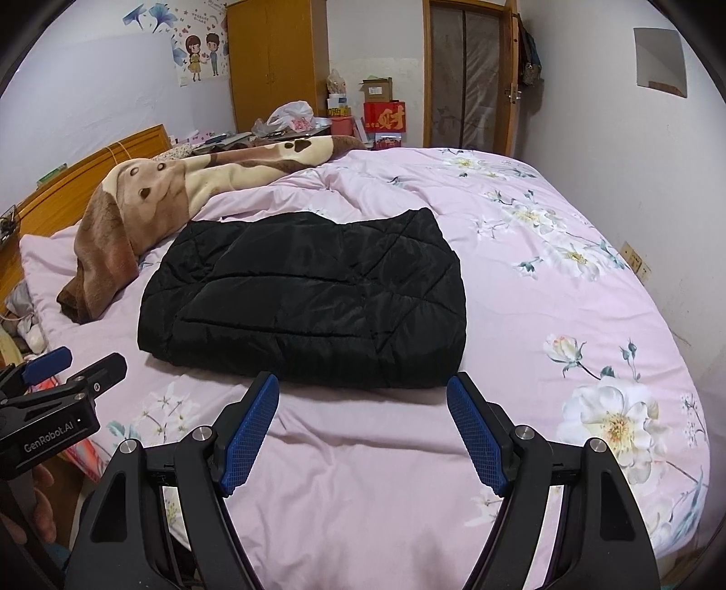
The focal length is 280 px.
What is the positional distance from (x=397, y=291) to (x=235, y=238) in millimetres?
284

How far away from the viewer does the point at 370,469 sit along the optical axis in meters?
0.263

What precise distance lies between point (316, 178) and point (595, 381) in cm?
94.6

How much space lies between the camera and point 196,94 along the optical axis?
53.63 inches

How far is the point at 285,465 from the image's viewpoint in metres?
0.269

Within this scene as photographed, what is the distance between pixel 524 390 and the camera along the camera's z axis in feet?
1.010

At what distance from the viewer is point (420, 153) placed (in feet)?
3.599

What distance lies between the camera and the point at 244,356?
0.315 metres

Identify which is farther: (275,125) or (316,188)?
(275,125)

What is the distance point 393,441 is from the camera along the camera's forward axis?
0.281 m

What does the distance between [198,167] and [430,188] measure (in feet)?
2.481

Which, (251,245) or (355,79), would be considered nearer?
(251,245)

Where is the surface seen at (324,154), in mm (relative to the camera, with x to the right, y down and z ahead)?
(-151, -621, 1026)

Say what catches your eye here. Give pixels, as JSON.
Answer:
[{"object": "wooden wardrobe", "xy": [277, 59]}, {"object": "wooden door", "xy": [510, 76]}, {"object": "cartoon couple sticker", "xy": [202, 57]}]

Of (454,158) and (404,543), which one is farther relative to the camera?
(454,158)

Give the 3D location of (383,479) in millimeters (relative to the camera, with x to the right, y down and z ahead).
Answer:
(24, 185, 254)

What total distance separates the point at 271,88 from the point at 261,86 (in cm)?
10.2

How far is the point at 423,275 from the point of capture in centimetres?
33.1
